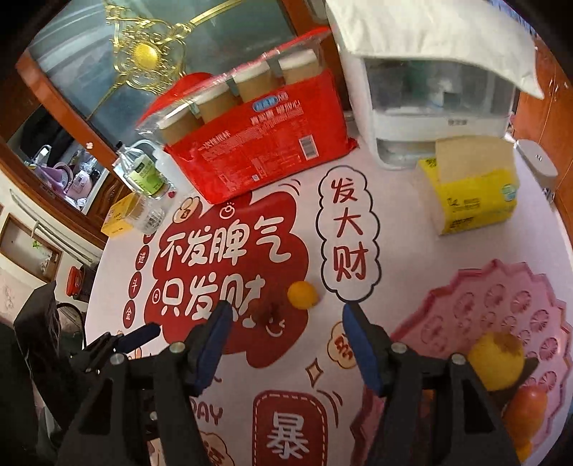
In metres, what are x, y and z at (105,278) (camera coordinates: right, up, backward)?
(-0.528, -0.091, -0.469)

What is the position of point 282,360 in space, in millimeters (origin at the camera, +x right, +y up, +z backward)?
(-6, -137, -238)

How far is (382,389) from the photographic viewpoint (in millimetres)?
62

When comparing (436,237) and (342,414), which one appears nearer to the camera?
(342,414)

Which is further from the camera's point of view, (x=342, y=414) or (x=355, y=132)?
(x=355, y=132)

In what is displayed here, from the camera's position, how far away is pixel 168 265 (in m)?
0.381

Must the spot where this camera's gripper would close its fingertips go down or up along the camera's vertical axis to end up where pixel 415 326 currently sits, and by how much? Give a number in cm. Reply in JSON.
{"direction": "down", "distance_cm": 3.0}

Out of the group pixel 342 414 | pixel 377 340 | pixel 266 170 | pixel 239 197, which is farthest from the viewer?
pixel 239 197

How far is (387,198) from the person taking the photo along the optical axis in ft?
0.940

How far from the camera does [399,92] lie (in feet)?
0.602

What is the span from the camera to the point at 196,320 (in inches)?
11.95

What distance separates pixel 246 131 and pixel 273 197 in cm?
12.1

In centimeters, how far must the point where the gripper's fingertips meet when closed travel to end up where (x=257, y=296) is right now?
16.7

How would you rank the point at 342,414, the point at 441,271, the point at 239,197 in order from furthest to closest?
the point at 239,197 > the point at 441,271 > the point at 342,414

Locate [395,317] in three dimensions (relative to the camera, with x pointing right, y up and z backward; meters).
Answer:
(0.123, -0.079, -0.217)

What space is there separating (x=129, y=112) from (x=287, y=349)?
641mm

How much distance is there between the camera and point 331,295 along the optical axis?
256mm

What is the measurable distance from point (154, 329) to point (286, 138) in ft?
1.017

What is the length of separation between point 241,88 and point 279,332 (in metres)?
0.333

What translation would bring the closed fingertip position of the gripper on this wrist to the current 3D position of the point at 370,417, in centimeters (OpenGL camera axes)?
(6.7, -10.4, -0.1)

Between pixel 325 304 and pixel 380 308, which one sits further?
pixel 325 304

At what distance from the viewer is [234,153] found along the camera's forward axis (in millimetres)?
307

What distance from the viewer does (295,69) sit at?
22.6 cm

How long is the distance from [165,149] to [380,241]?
0.349 meters

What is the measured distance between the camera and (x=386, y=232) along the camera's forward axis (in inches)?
10.48

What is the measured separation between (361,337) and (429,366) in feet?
0.113

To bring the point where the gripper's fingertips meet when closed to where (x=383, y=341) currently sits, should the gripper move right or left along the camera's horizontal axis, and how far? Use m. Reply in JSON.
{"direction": "right", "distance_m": 0.040}
